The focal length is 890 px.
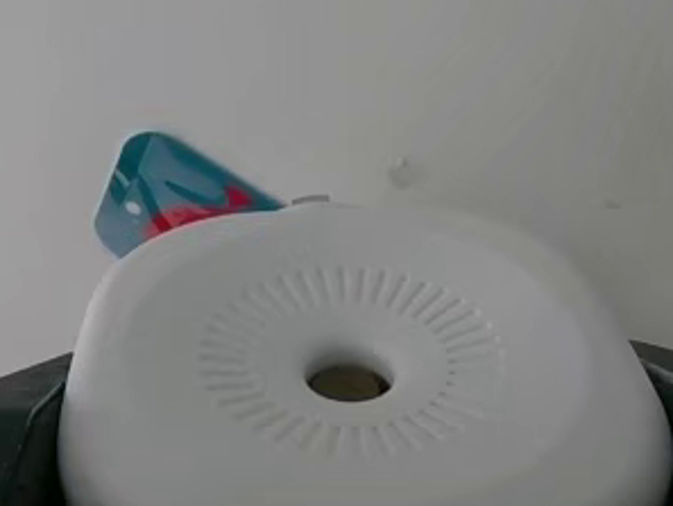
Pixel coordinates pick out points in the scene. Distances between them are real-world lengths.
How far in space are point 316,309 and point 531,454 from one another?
1.04 inches

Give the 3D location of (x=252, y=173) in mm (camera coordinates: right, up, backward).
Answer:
(-27, 25, -284)

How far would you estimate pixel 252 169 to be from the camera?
0.928 ft

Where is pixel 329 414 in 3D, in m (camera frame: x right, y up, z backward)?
(-0.001, -0.014, -0.077)

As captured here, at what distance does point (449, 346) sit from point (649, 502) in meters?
0.02

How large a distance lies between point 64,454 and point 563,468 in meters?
0.04

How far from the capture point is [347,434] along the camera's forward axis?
75mm

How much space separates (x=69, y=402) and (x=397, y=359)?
1.21 inches

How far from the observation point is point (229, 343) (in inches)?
3.32

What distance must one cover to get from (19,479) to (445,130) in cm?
19.6

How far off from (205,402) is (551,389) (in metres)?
0.03

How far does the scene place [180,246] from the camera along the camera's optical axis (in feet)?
0.32

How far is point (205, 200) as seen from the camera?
0.975 feet

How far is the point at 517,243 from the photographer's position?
0.10m

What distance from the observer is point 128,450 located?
0.237ft

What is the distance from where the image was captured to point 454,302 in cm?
9.1

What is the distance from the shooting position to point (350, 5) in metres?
0.23

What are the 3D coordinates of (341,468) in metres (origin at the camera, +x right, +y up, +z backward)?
(0.000, -0.017, -0.072)
